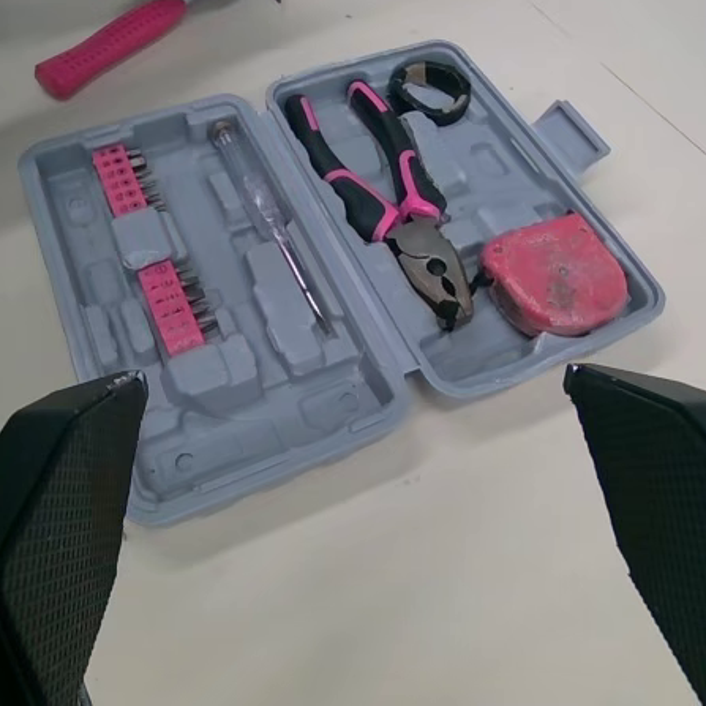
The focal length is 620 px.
(1) Determine the physical width of the red tape measure.
Solution: 0.060m
(2) i need the depth for the pliers
Solution: 0.302m
(3) whats closer to the camera the black tape roll or the thin screwdriver
Solution: the thin screwdriver
(4) If I'm looking through this camera, how far away is the pink bit strip?
Solution: 0.272m
